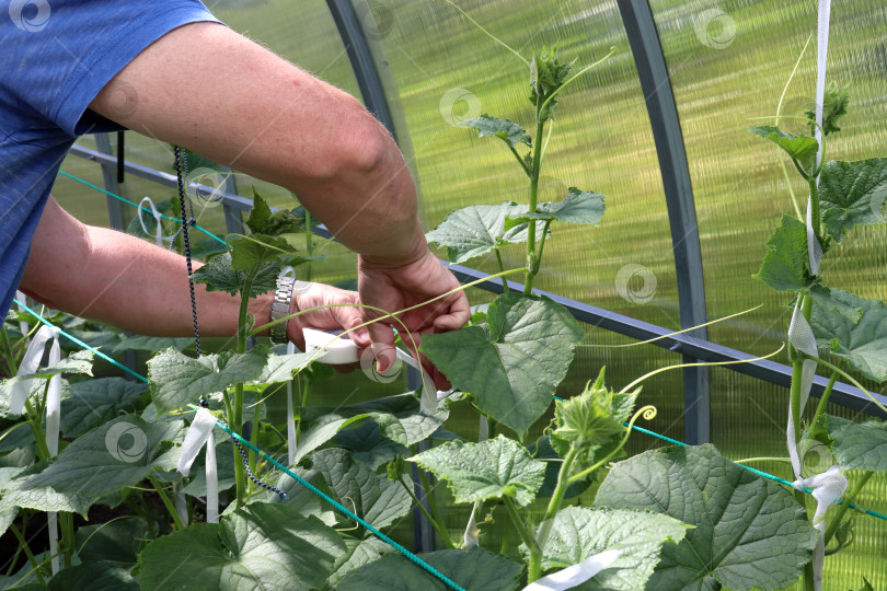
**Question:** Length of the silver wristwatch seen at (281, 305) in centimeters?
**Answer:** 7.3

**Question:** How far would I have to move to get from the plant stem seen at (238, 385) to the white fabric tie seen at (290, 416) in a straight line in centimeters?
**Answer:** 10.3

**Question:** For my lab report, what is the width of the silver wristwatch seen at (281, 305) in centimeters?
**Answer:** 1.8

